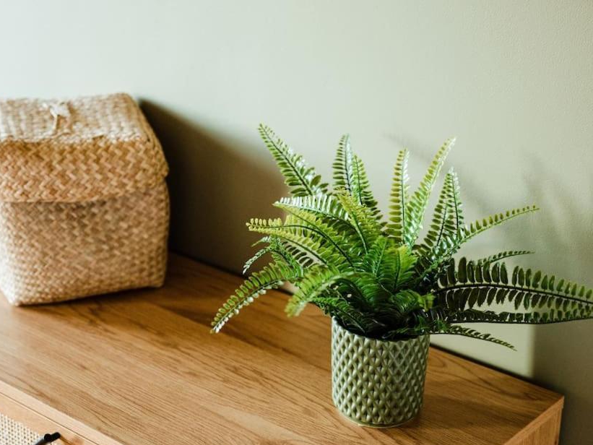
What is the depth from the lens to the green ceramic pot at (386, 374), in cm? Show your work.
Opposite edges: (331, 320), (411, 420)
Real span across the line of sight: about 15.9 cm
Apparent span = sqrt((411 - 331)^2 + (420 - 320)^2) = 128 px
Focal length: about 830 px
Distance from the camera = focal length * real span / apparent span = 830 * 15.9 / 128 = 103.1 cm
